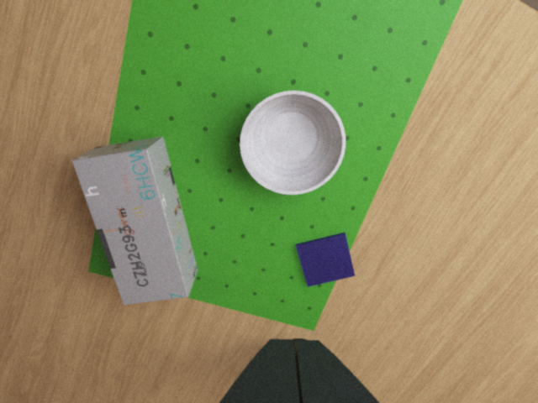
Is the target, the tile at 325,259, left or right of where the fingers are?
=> right
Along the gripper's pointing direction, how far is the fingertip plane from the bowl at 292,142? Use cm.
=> 31.7cm
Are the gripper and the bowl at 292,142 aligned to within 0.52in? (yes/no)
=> no
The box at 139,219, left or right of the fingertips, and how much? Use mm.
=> 141mm to the left
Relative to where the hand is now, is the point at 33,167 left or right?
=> left
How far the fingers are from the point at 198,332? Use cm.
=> 43.4cm
